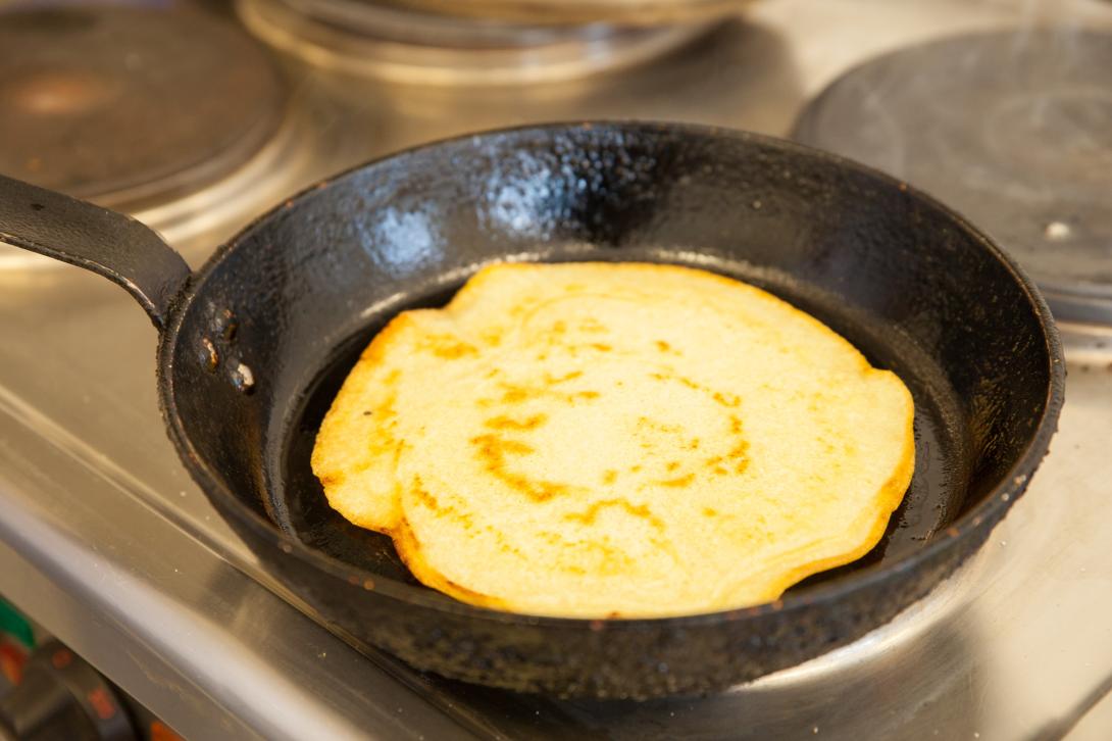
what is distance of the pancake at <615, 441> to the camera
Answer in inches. 20.9 inches.
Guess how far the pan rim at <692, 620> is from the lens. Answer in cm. 41.1 centimeters.
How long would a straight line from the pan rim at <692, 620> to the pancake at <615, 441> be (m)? 0.125 meters.
